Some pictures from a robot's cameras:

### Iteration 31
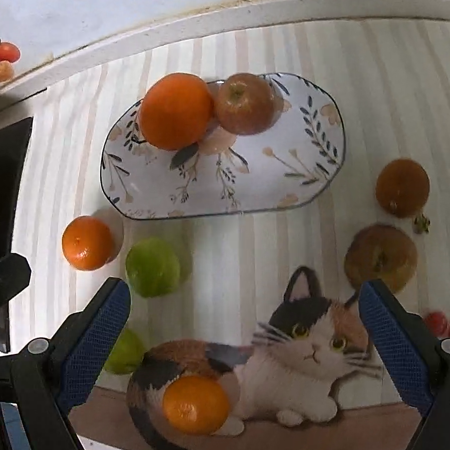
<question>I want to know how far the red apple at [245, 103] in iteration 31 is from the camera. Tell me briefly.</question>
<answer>28.0 centimetres, roughly.</answer>

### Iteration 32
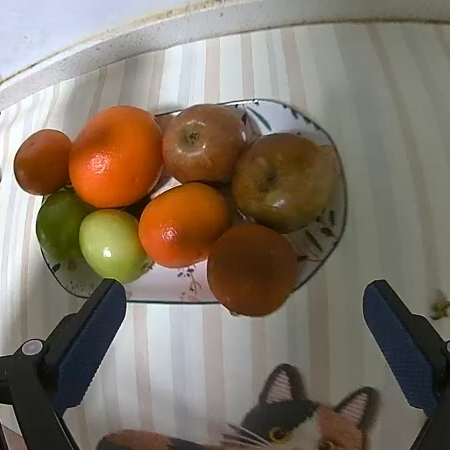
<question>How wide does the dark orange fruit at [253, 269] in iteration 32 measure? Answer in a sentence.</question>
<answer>That'd be about 5.3 centimetres.</answer>
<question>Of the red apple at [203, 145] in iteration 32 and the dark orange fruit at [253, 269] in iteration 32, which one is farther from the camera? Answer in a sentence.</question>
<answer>The red apple is further away.</answer>
